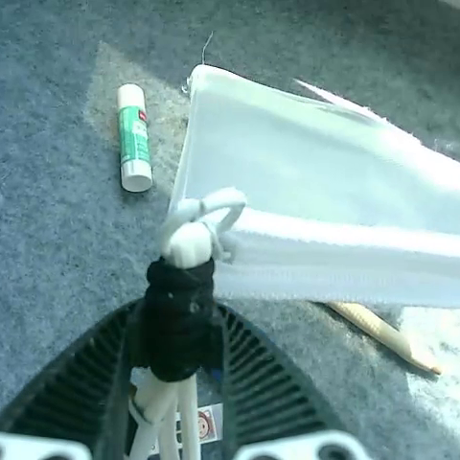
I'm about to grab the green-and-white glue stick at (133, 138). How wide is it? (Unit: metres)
0.019 metres
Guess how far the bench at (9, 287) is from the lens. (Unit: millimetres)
259 millimetres
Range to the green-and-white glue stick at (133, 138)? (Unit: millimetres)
288 millimetres
